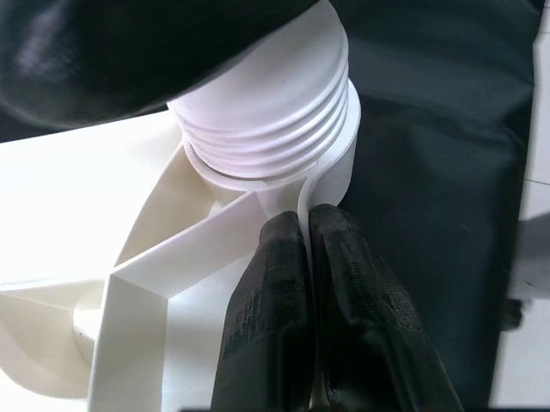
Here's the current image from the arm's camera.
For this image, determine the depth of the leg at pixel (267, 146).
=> 81 millimeters from the camera.
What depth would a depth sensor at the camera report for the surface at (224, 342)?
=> Depth: 62 millimeters.
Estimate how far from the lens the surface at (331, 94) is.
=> Close to 81 millimeters.
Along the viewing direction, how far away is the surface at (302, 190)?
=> It's roughly 92 millimeters from the lens.
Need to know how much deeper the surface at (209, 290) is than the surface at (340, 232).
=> Around 60 millimeters deeper.
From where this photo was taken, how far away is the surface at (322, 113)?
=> 80 millimeters.
